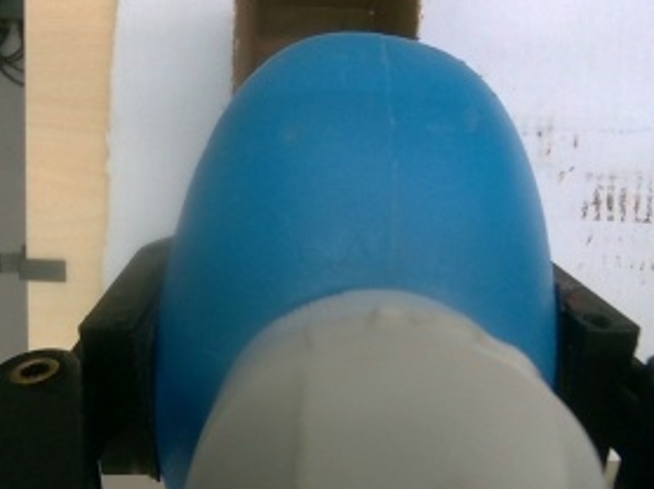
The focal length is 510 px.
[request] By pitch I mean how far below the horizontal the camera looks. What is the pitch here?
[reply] 81°.
